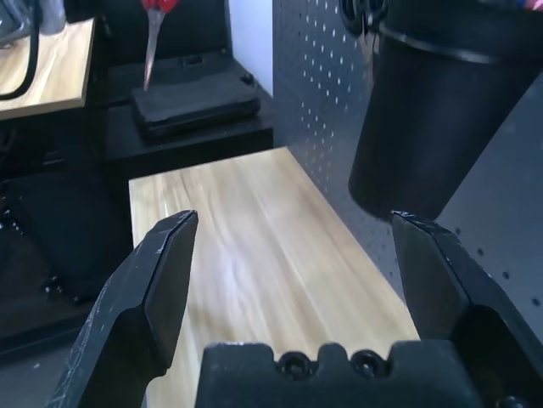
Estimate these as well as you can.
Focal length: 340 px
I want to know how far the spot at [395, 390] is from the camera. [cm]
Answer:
Approx. 5.3 cm
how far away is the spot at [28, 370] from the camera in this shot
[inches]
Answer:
Approx. 36.0 in
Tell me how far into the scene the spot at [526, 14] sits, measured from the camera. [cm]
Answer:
Approx. 12.3 cm
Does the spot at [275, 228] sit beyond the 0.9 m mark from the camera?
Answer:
No
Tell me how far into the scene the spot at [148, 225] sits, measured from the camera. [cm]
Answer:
Approx. 47.7 cm
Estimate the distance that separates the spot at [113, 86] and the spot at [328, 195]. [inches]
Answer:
Approx. 38.7 in
